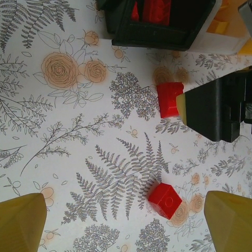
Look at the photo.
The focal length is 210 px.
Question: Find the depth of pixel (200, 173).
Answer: 33.1 cm

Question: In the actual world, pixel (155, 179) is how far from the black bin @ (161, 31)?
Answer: 18.9 cm

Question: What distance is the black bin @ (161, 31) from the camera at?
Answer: 24.4 cm

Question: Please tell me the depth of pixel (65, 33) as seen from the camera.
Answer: 22.5 cm

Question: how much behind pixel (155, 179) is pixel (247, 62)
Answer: 14.8 cm

